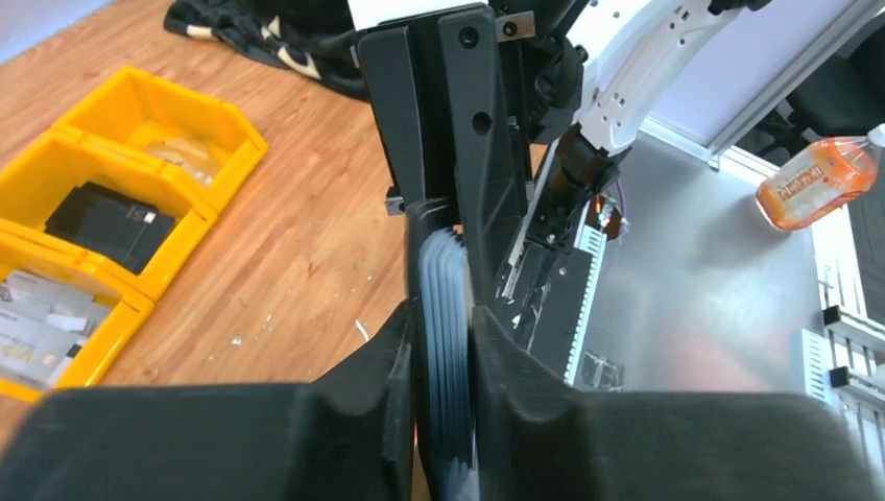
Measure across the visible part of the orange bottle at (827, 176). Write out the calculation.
Real size ≈ 10.6 cm
Opposite edges: (809, 145), (843, 203)
Size in the image = √((843 - 809)² + (203 - 145)²) = 67 px
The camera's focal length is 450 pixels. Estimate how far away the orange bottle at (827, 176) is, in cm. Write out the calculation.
Depth = focal length × real size / size in the image = 450 × 10.6 / 67 = 71.2 cm
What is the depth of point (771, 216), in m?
0.79
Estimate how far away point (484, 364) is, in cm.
9.4
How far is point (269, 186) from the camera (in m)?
0.59
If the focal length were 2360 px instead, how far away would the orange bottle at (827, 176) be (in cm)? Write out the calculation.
Depth = focal length × real size / size in the image = 2360 × 10.6 / 67 = 373.4 cm
